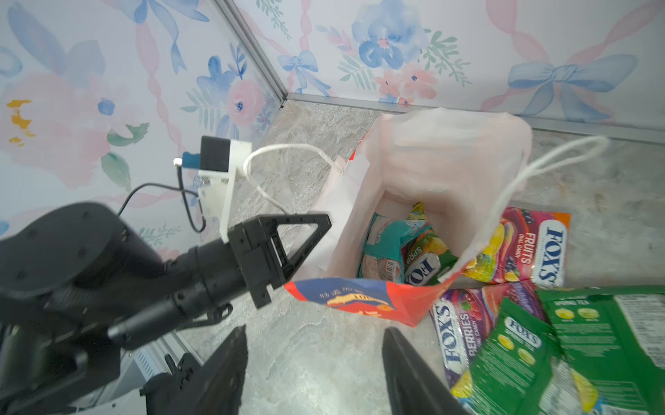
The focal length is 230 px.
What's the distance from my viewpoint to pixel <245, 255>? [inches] 7.4 inches or so.
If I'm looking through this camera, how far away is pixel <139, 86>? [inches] Pixel <139, 86> sits about 20.1 inches away.
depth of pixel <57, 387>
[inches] Somewhere near 6.1 inches.
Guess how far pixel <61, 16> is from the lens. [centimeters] About 39.8 centimeters.
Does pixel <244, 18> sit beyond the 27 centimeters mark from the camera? yes
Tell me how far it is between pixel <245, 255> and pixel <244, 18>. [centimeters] Roughly 68.3 centimeters.
